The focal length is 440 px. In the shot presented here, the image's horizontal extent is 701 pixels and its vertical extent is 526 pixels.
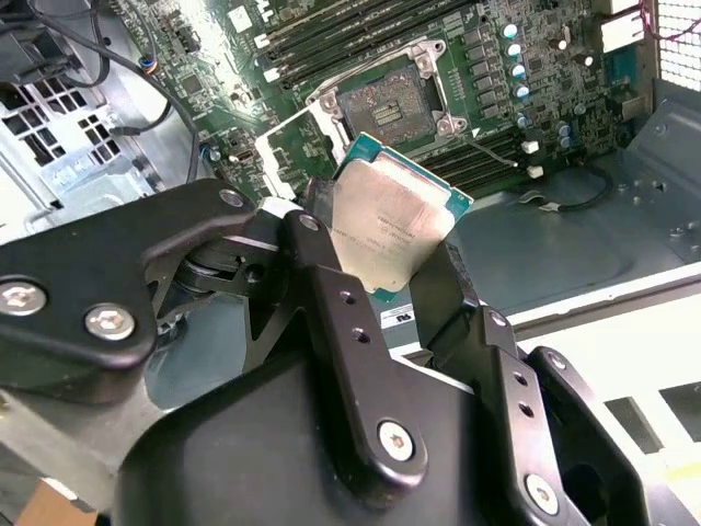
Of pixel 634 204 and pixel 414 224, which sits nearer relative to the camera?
pixel 414 224

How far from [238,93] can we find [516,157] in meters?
0.210

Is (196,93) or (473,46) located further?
(196,93)

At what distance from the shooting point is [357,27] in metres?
0.283

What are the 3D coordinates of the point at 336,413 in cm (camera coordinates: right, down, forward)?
(-0.2, 2.3, 6.6)

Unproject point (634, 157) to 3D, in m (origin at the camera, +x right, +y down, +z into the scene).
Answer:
(0.177, -0.064, 0.267)

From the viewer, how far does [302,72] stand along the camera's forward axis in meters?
0.298

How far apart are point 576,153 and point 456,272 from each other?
248 millimetres

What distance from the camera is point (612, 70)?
29.0cm

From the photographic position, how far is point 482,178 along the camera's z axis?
1.106ft

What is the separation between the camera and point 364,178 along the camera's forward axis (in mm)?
138

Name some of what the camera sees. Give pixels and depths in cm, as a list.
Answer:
- socket (387, 104): 31.0 cm

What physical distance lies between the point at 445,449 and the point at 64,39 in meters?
0.376

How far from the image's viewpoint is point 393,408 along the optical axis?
0.067 m

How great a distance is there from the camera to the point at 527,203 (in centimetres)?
32.6

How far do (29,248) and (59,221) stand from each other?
25.7 cm

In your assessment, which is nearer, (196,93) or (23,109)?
(23,109)

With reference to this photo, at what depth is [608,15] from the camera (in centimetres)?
25.7
